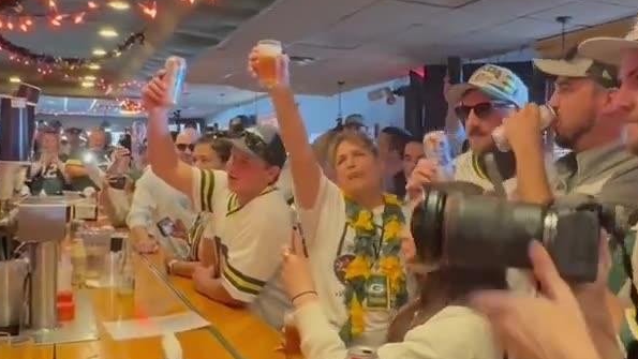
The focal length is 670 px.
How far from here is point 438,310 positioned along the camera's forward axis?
50.1 inches

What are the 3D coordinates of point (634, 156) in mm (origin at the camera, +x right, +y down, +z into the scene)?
(766, -55, 1591)

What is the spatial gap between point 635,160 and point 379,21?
165 inches

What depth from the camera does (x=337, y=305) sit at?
200 centimetres

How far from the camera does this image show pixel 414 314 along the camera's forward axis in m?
1.34

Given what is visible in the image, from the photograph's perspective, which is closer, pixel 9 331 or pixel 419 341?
pixel 419 341

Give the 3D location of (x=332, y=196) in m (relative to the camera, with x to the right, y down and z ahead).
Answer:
(0.04, 0.05, 2.02)

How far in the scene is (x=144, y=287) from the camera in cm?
244

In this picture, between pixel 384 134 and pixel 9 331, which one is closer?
pixel 9 331

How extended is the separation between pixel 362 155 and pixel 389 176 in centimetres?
211

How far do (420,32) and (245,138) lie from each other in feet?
13.1

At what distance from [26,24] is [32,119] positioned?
3.79 meters

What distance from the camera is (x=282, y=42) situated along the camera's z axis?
655 cm

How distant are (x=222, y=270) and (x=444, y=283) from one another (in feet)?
3.81

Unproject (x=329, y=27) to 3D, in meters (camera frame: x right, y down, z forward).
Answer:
(0.10, -1.32, 5.82)

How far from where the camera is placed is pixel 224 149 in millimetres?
3464

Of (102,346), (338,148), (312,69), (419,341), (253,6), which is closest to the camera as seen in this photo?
(419,341)

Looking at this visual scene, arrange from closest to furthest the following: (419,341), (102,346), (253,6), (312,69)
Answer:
(419,341), (102,346), (253,6), (312,69)

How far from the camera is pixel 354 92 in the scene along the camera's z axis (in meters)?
11.1

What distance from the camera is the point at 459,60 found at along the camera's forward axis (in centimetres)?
709

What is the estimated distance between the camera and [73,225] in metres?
2.79

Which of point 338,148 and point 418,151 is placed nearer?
point 338,148

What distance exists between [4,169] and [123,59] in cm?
611
